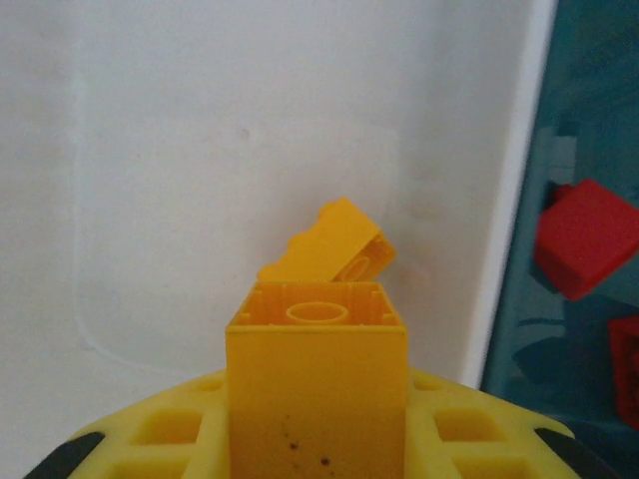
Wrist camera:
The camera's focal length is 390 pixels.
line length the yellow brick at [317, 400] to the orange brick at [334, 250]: 7 cm
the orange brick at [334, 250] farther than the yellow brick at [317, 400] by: 7 cm
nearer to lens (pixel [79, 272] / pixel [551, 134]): Pixel [551, 134]
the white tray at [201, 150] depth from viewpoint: 15 cm
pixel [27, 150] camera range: 14 cm
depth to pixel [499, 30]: 11 cm
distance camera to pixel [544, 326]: 17 cm
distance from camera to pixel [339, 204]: 14 cm
